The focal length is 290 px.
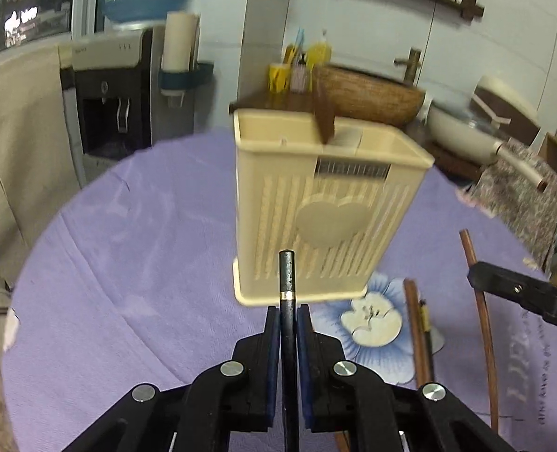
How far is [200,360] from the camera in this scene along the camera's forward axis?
20.4 cm

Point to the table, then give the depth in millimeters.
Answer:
(140, 252), 286 millimeters

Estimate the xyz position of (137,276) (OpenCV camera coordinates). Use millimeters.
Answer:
(-142, 49, 261)

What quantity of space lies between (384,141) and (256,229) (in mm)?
139

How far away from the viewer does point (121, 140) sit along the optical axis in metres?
0.78

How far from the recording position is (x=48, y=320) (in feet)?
0.65

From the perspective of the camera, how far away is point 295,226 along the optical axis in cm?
20.4

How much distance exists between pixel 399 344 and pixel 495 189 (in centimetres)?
73.8

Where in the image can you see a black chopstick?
(285, 280)

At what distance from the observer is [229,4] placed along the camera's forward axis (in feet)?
2.25

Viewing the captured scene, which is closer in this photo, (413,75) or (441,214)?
(441,214)

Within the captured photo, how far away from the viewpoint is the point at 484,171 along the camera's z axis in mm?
689

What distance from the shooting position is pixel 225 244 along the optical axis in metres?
0.31

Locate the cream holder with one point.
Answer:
[317, 215]

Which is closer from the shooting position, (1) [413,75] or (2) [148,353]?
(2) [148,353]

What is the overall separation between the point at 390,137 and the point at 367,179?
0.251 ft

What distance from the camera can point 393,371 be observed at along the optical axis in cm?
21.1

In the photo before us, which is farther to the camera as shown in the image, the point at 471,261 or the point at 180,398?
the point at 471,261

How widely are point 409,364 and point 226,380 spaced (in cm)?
21.4

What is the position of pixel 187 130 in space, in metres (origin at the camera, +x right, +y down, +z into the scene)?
(-0.319, -0.335, 0.935)
